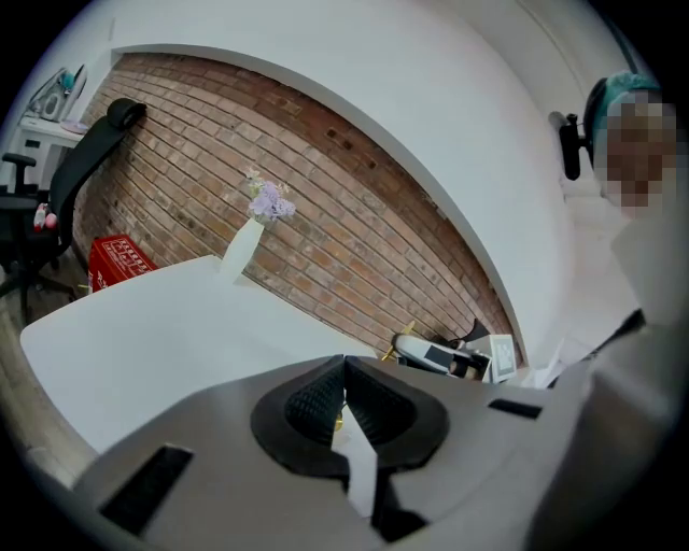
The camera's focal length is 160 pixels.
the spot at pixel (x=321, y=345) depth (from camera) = 20.4 inches
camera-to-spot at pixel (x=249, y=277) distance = 22.7 inches
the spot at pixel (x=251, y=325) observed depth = 15.2 inches
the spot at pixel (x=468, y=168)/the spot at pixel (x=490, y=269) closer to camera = The spot at pixel (x=468, y=168)
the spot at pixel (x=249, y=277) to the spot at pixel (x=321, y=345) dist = 14.8 inches
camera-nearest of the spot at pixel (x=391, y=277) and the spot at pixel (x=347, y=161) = The spot at pixel (x=347, y=161)
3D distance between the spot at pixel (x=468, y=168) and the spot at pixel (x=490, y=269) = 20.2 inches
